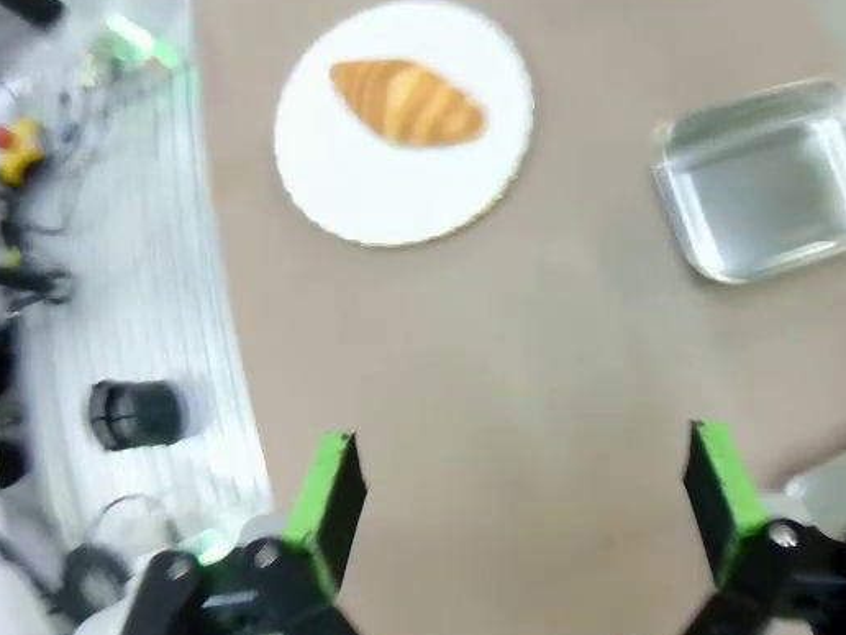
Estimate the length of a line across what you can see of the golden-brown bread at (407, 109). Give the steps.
True size ≈ 6.8 cm
Endpoints: (407, 61), (407, 145)
Apparent size = 145 - 61 = 84 px
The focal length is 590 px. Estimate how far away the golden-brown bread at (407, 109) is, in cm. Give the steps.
Depth = focal length · true size / apparent size = 590 · 6.8 / 84 = 47.8 cm
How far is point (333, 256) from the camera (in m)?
0.478
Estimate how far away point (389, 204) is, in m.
0.466
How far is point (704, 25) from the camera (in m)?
0.464
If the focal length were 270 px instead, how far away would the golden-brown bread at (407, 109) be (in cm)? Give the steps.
Depth = focal length · true size / apparent size = 270 · 6.8 / 84 = 21.9 cm
